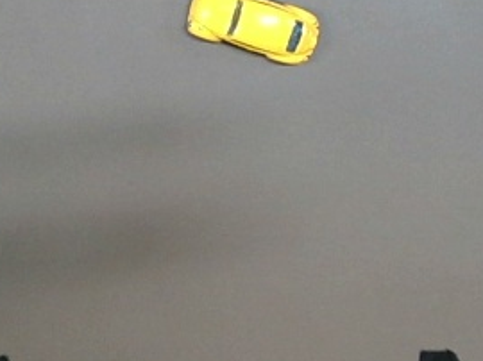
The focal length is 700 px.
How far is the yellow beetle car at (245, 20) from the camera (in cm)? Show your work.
True size ≈ 10.3 cm
Endpoints: (192, 3), (316, 44)
Apparent size = √((316 - 192)² + (44 - 3)²) = 131 px
Depth = focal length × true size / apparent size = 700 × 10.3 / 131 = 55.0 cm
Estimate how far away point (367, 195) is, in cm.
59.3
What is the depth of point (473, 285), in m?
0.61
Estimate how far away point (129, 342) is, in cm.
60.4
